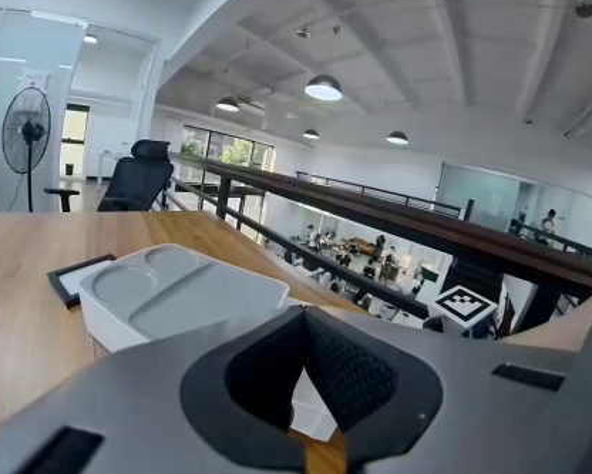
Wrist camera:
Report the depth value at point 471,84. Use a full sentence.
By my estimate, point 471,84 is 10.2 ft from the camera.

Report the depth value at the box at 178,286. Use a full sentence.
By my estimate, the box at 178,286 is 0.9 ft from the camera.

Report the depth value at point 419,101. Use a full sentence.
By my estimate, point 419,101 is 15.4 ft from the camera.

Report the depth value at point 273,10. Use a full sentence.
By my estimate, point 273,10 is 7.5 ft from the camera.

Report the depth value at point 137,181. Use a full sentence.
By my estimate, point 137,181 is 4.1 ft from the camera.

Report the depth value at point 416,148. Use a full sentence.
By my estimate, point 416,148 is 17.3 ft from the camera.

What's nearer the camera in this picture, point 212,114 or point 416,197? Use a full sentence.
Comparing point 212,114 and point 416,197, the smaller distance from the camera belongs to point 212,114.

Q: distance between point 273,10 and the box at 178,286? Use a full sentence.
Measured point to point, point 273,10 and the box at 178,286 are 13.6 ft apart.

